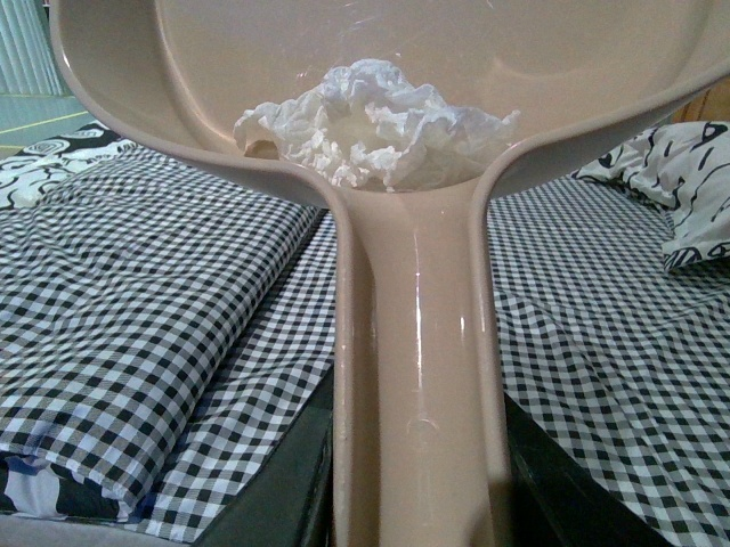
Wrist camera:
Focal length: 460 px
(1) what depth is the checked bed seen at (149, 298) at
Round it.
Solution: Roughly 53 cm.
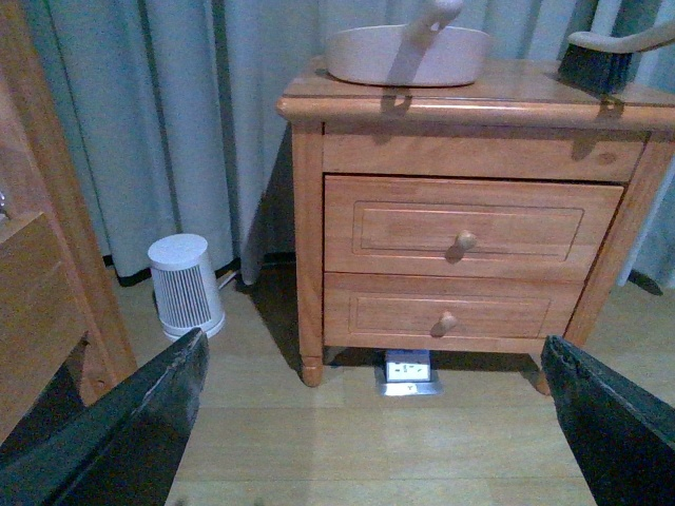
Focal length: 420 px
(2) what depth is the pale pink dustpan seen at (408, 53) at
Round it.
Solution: Roughly 49 cm.
